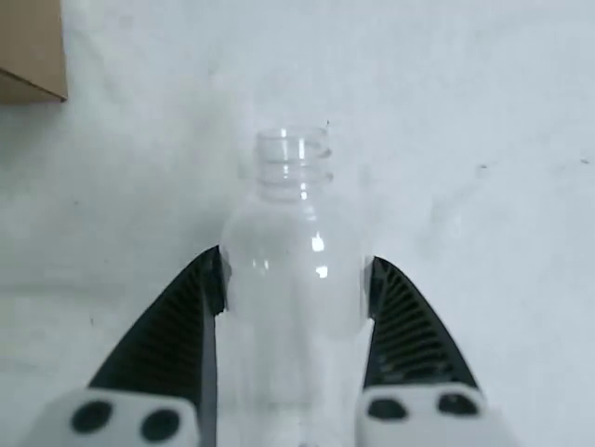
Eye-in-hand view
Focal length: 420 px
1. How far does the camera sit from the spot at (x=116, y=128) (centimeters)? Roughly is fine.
The spot at (x=116, y=128) sits about 15 cm away.
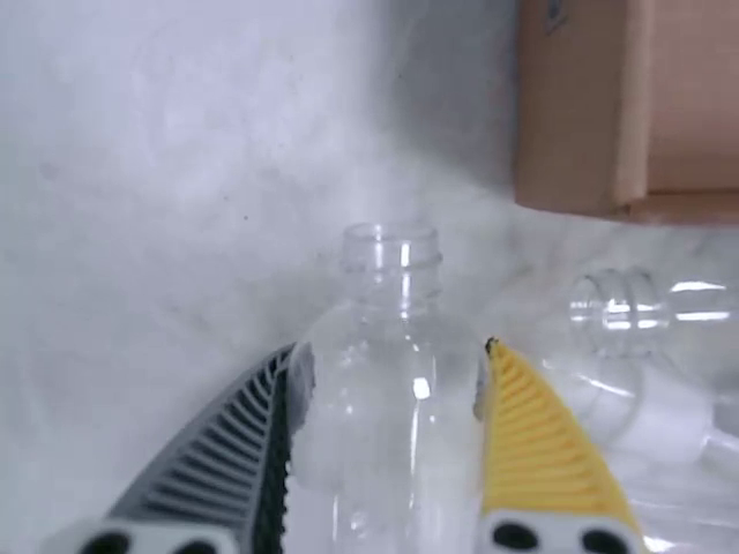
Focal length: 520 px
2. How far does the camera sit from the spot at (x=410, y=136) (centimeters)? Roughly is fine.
The spot at (x=410, y=136) sits about 13 cm away.
